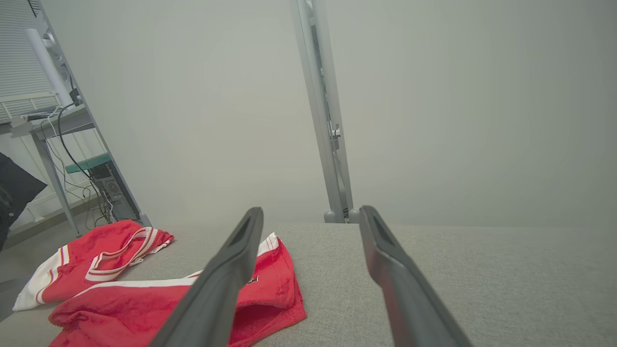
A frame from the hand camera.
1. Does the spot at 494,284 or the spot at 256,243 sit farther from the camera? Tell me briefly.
The more distant is the spot at 494,284.
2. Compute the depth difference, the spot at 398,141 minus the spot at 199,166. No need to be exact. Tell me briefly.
Depth difference is -264 millimeters.
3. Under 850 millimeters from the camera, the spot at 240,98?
yes
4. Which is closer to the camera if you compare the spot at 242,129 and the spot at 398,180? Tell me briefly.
Closer: the spot at 398,180
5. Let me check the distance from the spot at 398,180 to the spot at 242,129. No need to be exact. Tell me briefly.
Approximately 468 millimeters.
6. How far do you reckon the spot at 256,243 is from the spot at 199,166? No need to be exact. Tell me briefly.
Around 838 millimeters, point to point.
